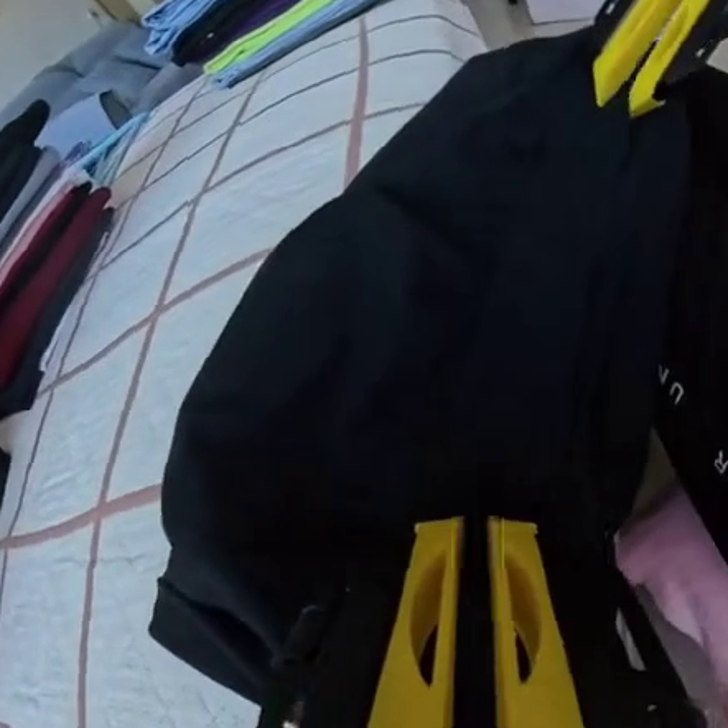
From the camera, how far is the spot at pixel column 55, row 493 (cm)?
about 46.3cm
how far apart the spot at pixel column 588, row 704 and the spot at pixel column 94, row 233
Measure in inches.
about 37.2in
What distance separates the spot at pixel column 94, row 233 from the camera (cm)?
about 78.1cm
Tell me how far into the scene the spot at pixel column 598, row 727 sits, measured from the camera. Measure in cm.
about 5.0cm
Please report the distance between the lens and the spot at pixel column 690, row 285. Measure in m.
about 0.308m
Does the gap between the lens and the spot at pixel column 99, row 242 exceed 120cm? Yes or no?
no
